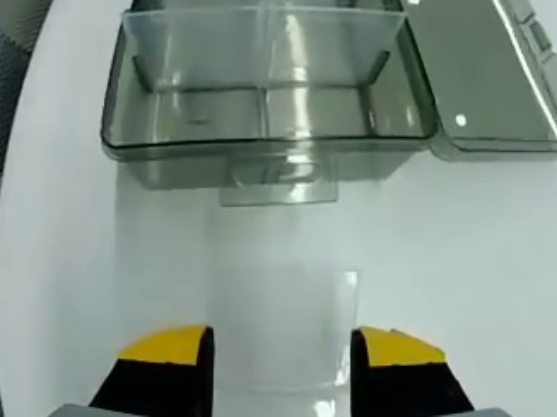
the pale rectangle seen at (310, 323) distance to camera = 143 millimetres
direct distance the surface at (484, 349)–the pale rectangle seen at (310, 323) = 87 millimetres
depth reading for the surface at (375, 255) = 152 millimetres
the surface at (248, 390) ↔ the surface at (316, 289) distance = 51 millimetres
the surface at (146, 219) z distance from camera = 148 millimetres
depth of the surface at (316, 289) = 147 millimetres
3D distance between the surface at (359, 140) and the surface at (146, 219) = 94 millimetres
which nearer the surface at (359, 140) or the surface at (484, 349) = The surface at (359, 140)
